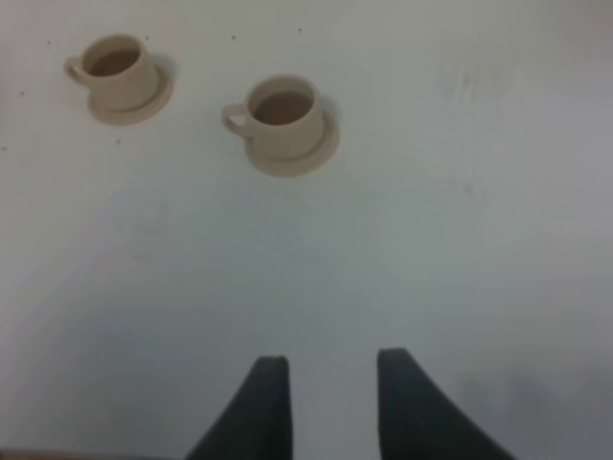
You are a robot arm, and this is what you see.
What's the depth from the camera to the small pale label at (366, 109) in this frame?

This image doesn't seem to have a small pale label in it.

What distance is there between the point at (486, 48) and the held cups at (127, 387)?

I can't find the held cups in this picture.

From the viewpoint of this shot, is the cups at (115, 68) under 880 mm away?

yes

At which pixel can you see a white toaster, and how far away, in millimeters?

I'd need a view that shows the white toaster, and this one doesn't.

